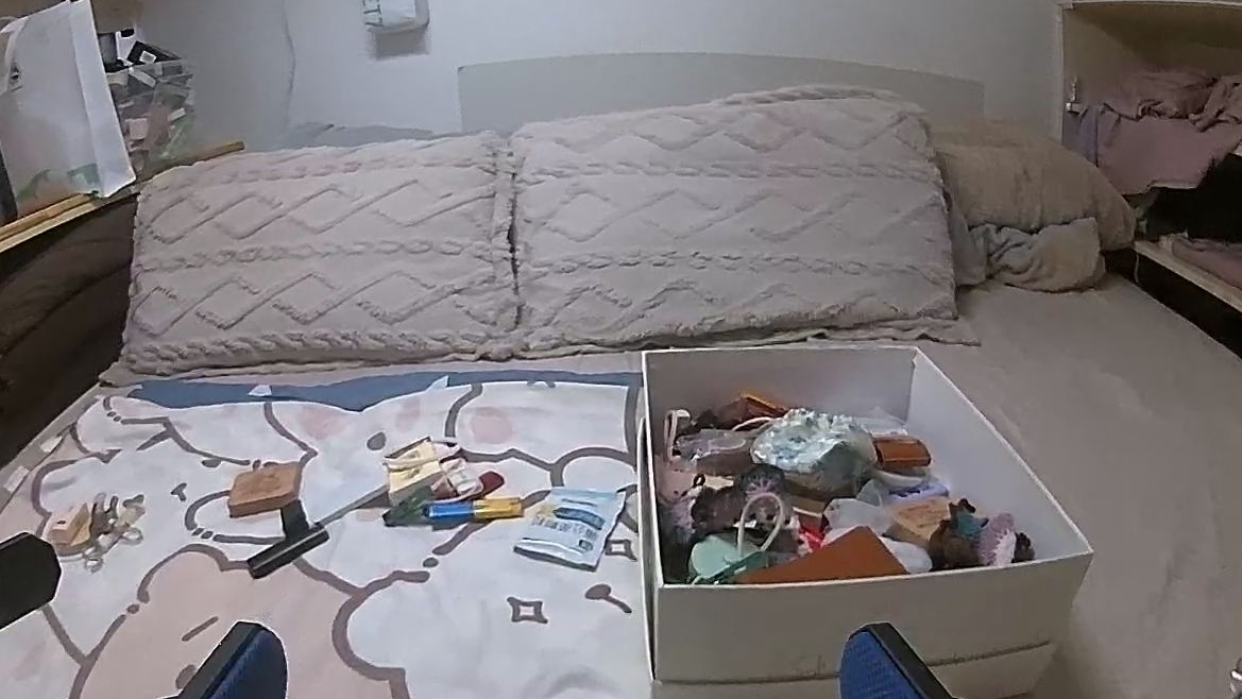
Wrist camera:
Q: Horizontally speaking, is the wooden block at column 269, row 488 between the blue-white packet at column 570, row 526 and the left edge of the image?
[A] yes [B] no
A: [A] yes
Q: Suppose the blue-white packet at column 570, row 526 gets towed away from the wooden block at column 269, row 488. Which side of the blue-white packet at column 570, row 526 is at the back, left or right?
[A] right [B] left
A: [B] left
